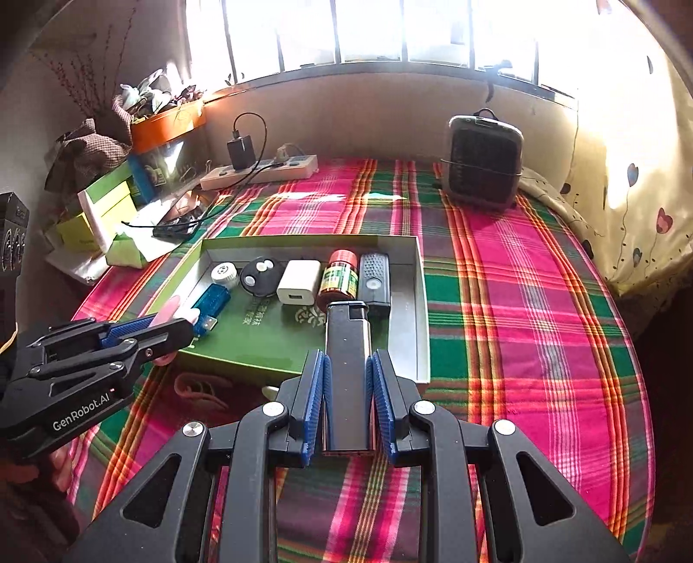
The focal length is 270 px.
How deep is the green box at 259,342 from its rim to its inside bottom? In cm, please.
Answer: 3.3 cm.
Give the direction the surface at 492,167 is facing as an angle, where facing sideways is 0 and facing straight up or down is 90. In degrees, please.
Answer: 5°.
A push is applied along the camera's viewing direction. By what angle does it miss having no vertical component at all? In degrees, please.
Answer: 44°.
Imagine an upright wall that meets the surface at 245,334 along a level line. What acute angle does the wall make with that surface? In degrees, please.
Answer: 90°.
